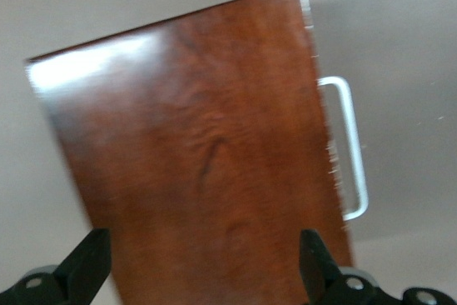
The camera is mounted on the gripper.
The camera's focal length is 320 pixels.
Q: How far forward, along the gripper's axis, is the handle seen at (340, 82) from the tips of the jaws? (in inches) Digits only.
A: 13.1
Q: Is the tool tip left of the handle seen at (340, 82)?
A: yes
